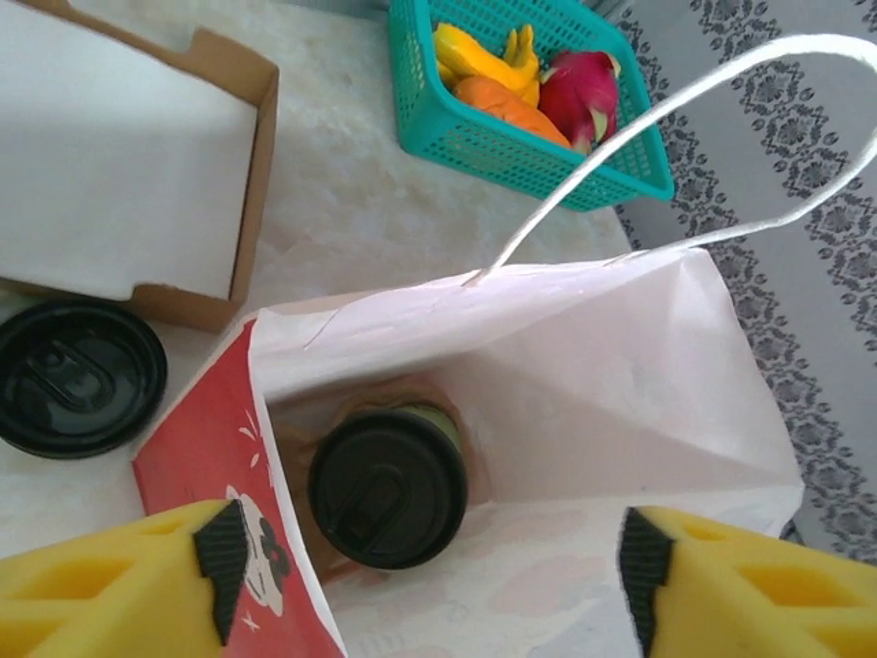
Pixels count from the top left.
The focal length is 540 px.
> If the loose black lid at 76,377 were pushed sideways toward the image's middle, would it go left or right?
Right.
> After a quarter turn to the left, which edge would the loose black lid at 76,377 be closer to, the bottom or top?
Bottom.
